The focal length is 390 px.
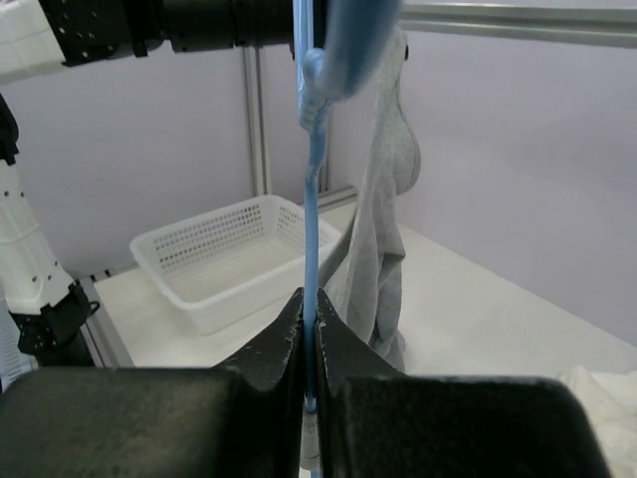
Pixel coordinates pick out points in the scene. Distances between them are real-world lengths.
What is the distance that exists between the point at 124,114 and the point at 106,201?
0.617ft

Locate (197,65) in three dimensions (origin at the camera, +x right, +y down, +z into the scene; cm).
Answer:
(-25.0, -36.6, 80.1)

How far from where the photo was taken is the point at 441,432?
0.098 ft

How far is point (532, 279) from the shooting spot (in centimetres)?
79.0

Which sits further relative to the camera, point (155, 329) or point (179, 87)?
point (179, 87)

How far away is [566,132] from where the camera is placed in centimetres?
65.2

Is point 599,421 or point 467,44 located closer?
point 599,421

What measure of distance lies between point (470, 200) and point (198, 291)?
0.601m

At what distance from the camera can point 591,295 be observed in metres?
0.711

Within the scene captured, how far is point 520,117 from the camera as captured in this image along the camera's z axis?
703mm

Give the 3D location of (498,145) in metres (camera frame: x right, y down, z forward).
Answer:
(0.349, -0.187, 0.752)

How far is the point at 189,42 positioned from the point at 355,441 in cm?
32.7

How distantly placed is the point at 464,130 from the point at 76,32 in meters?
0.702

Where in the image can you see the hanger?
(313, 229)

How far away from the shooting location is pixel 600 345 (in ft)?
2.235

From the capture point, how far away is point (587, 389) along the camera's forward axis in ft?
1.835

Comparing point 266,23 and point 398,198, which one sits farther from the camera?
point 398,198

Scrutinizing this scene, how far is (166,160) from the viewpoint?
2.806ft
